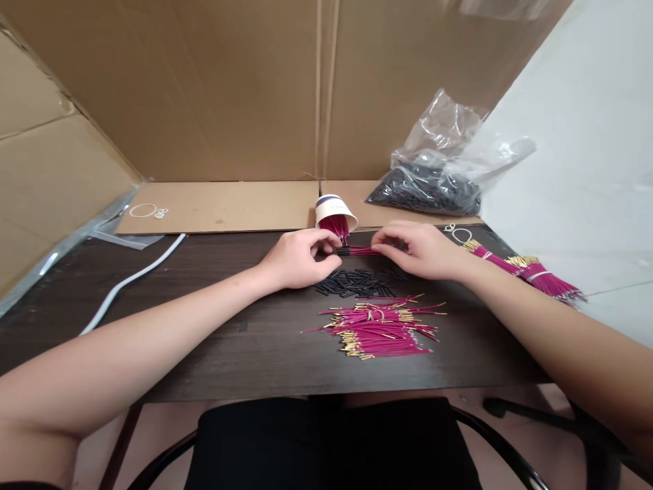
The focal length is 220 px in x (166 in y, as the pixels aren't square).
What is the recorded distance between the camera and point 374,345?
0.865 feet

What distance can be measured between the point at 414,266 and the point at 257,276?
208mm

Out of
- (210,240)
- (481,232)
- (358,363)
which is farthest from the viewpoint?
(481,232)

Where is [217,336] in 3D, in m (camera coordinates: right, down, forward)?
(-0.139, 0.152, 0.272)

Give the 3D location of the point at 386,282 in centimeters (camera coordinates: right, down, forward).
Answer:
(9.3, 7.6, 33.5)

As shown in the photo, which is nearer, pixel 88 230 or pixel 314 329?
pixel 314 329

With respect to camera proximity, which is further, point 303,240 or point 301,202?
point 301,202

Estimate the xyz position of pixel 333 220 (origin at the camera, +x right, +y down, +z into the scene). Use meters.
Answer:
(0.012, -0.062, 0.406)

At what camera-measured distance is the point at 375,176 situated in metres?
0.536

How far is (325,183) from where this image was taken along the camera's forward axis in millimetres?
515

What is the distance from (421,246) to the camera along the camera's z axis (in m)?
0.281

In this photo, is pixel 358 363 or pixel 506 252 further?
pixel 506 252

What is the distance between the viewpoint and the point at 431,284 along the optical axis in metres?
0.347

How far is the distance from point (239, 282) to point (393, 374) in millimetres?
229

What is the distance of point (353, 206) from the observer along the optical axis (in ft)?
1.538

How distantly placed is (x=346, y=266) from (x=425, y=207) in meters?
0.226

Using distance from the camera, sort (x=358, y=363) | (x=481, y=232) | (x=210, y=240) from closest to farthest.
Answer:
1. (x=358, y=363)
2. (x=210, y=240)
3. (x=481, y=232)

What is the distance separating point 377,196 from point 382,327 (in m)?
0.331

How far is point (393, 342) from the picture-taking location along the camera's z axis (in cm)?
26.7

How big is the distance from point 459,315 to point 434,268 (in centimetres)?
10.9

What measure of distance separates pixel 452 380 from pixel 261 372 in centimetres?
21.9

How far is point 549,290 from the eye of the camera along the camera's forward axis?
31.6cm

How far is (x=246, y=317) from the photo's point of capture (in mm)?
288
